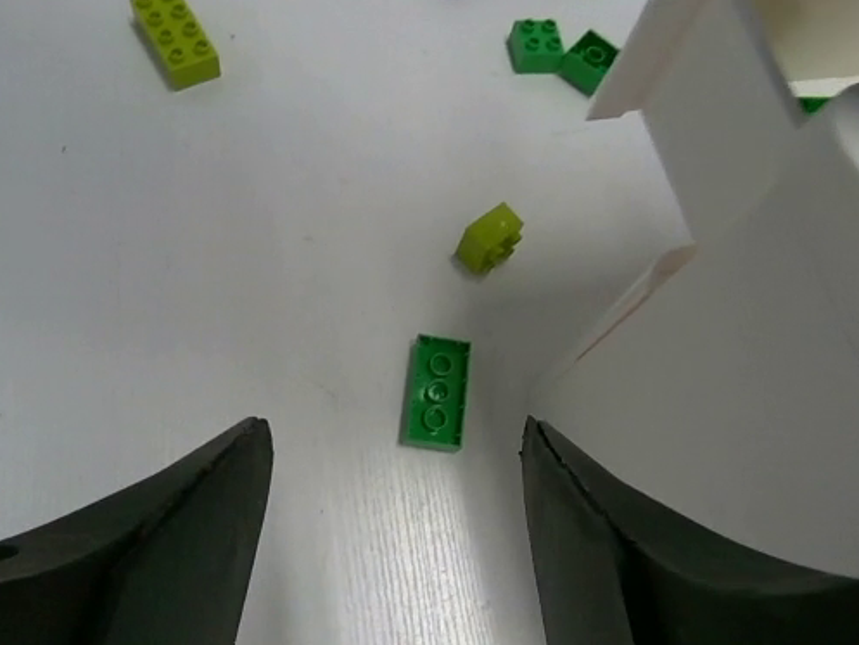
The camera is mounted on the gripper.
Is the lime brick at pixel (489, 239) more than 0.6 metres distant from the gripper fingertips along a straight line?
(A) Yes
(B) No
(B)

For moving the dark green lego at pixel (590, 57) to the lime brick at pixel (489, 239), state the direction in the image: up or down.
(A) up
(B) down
(B)

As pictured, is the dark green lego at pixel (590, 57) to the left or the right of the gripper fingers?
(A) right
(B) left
(A)

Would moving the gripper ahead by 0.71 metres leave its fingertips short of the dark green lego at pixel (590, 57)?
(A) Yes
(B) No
(B)

